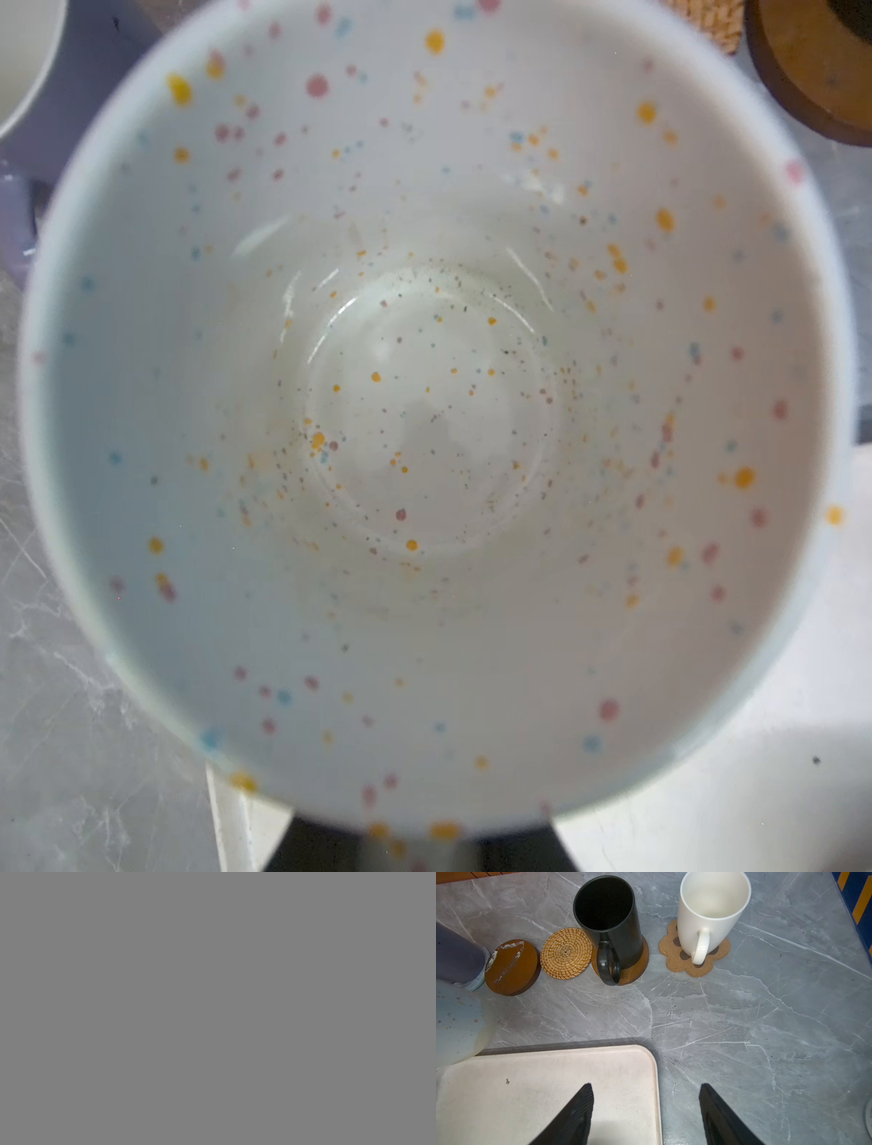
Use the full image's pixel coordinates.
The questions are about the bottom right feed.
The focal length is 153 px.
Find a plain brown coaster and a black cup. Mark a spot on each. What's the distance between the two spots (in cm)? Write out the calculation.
Plain brown coaster: pixel (636, 966), depth ~ 27.7 cm
Black cup: pixel (608, 919), depth ~ 25.1 cm
Gap in the image plane ~ 7.8 cm
Depth gap = 27.7 - 25.1 = 2.6 cm
Straight-line distance = sqrt(gap in the image plane**2 + depth gap**2) = sqrt(7.8**2 + 2.6**2) = 8.2 cm
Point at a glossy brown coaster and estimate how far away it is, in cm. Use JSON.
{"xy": [511, 966], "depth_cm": 29.8}
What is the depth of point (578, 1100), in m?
0.078
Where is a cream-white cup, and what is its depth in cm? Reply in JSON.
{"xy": [712, 912], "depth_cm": 23.5}
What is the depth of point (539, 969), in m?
0.301
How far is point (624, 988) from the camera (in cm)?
28.1
